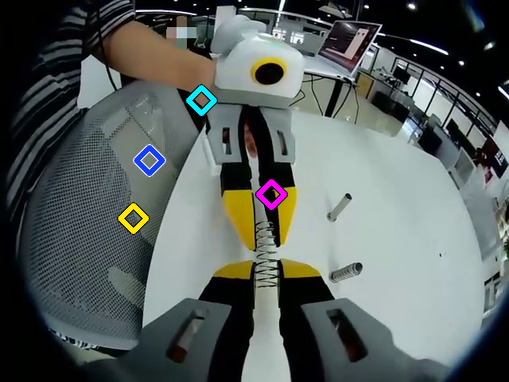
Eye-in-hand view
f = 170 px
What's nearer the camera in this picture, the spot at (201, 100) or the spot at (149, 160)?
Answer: The spot at (201, 100).
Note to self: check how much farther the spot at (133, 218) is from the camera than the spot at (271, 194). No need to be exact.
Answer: 55mm.
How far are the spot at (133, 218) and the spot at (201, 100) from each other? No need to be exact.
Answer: 187mm.
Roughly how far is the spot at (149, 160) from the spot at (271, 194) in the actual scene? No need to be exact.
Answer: 220mm.
